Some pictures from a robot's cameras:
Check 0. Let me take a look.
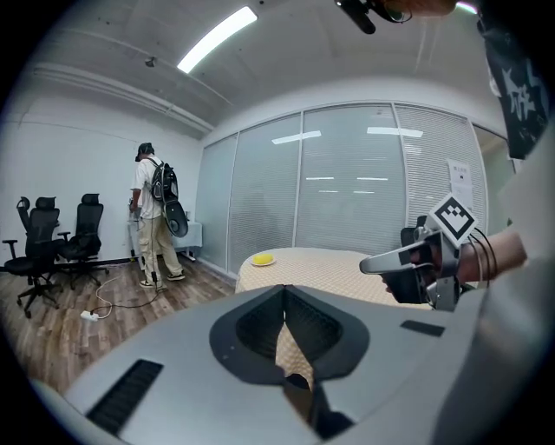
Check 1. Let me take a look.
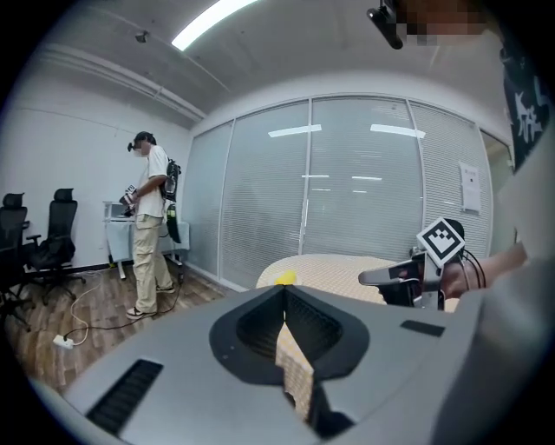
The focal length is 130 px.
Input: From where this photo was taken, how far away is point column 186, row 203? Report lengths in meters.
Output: Roughly 2.0 m
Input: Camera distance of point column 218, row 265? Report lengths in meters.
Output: Roughly 1.6 m
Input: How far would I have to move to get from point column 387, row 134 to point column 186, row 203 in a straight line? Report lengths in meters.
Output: Roughly 2.9 m
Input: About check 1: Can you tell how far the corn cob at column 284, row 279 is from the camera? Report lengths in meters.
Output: Roughly 0.4 m
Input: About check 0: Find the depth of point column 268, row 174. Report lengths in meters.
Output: Roughly 1.6 m
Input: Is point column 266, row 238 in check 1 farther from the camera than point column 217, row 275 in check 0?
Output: No
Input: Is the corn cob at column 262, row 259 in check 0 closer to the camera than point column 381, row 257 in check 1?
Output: Yes
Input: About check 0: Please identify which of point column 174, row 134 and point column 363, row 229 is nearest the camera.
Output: Point column 363, row 229
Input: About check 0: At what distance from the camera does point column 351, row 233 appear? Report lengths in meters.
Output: Roughly 1.2 m
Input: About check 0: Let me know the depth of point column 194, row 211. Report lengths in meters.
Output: Roughly 2.5 m
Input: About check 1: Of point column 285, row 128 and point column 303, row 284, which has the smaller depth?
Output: Point column 303, row 284
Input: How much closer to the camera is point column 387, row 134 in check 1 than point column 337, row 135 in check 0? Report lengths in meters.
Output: 0.3 m
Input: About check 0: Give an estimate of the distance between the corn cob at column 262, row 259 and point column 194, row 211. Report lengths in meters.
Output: Roughly 2.5 m
